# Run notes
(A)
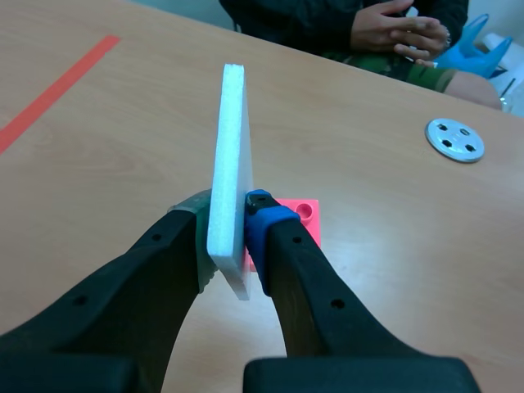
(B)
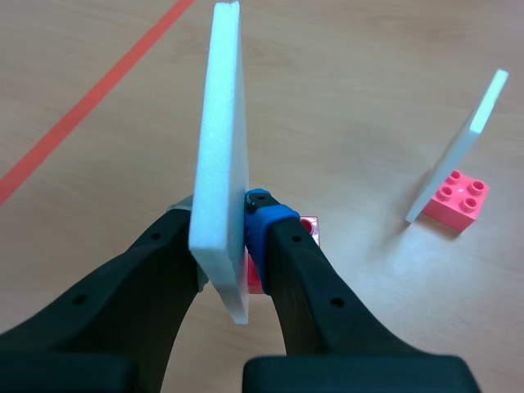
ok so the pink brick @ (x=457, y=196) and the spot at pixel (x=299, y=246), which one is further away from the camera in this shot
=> pink brick @ (x=457, y=196)
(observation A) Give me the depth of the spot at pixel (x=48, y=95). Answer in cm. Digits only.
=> 35.6
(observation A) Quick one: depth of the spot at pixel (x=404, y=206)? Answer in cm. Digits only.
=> 33.6
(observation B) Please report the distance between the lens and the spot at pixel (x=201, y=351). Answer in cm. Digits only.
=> 19.5
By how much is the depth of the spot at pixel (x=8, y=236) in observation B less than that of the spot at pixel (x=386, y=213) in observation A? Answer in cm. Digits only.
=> 8.3
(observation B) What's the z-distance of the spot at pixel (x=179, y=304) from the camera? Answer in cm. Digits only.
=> 10.1
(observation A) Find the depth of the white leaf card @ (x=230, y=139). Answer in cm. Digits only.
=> 9.8
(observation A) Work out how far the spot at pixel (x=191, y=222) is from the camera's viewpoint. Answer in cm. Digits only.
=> 10.3
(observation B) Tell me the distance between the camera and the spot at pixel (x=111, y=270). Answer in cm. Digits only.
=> 7.3
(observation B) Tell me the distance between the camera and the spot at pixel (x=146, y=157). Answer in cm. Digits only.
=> 27.5
